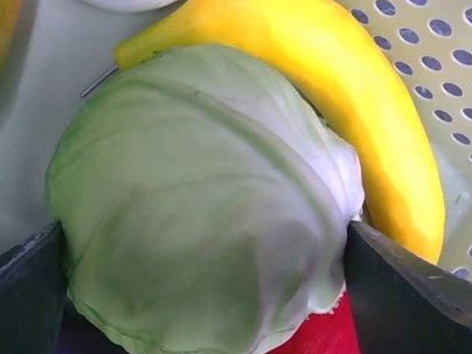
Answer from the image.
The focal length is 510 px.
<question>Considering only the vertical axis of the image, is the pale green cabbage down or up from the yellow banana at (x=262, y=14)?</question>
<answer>down</answer>
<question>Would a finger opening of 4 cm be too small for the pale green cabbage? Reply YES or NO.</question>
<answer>YES</answer>
